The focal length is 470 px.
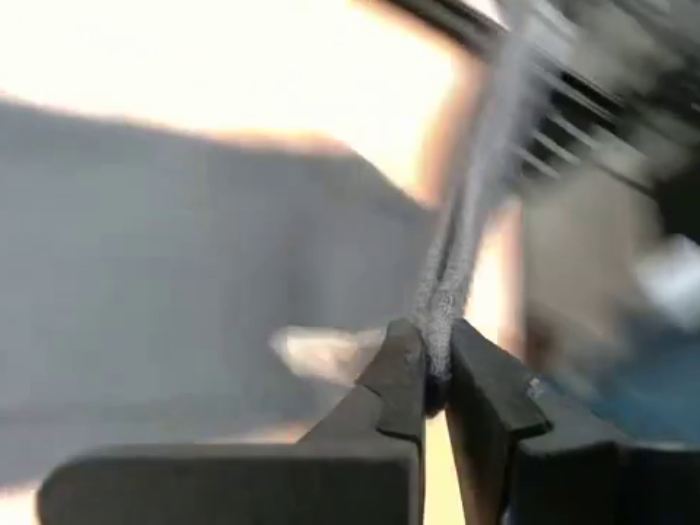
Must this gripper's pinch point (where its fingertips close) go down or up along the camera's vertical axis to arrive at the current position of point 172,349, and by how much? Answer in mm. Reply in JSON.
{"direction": "down", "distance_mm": 39}

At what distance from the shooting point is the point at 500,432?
0.06 metres

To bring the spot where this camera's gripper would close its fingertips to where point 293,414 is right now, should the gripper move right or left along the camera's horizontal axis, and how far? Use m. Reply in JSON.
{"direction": "left", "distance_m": 0.059}

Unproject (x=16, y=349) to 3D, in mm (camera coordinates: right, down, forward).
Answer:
(-195, 51, 289)

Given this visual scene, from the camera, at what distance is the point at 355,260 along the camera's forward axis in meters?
0.42

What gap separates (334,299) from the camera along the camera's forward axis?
0.40 metres

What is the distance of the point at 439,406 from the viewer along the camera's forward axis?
9.5 centimetres

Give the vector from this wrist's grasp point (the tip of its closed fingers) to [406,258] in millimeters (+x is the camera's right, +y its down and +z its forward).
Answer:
(36, -24, 343)

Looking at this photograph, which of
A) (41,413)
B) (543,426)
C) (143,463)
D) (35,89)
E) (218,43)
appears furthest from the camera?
(218,43)

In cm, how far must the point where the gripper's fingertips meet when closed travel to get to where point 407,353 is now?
2.5

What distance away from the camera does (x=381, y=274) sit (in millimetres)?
432

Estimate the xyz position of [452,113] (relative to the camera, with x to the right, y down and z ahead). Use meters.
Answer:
(0.127, -0.184, 0.575)

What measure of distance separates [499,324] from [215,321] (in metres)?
0.28

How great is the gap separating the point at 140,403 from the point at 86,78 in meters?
0.26

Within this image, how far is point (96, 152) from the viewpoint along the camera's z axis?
363 millimetres

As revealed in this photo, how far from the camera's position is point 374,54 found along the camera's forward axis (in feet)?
1.81

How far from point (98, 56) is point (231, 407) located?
301 mm

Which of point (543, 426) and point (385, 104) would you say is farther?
point (385, 104)

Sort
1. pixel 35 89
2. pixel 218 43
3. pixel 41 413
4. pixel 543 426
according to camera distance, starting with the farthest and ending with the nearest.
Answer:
pixel 218 43 → pixel 35 89 → pixel 41 413 → pixel 543 426

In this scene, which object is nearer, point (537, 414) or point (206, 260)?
point (537, 414)

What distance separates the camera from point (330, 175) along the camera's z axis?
45.2 centimetres

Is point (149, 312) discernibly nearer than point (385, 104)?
Yes

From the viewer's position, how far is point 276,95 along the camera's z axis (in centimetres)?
46.2

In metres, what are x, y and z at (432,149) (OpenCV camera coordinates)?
(0.094, -0.128, 0.532)

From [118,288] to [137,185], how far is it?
3.28 inches

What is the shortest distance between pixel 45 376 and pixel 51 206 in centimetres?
11.7
